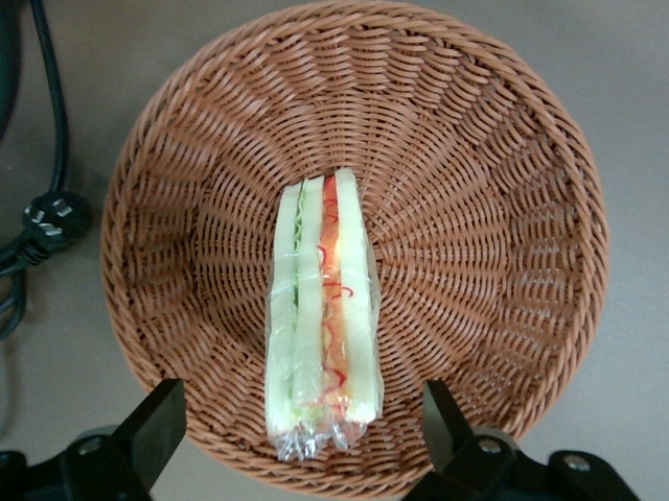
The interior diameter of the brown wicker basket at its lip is 0.270 m.
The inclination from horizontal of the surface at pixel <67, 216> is 48 deg.
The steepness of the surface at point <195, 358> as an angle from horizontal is 58 deg.
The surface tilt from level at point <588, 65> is 0 deg.
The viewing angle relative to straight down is 6 deg.
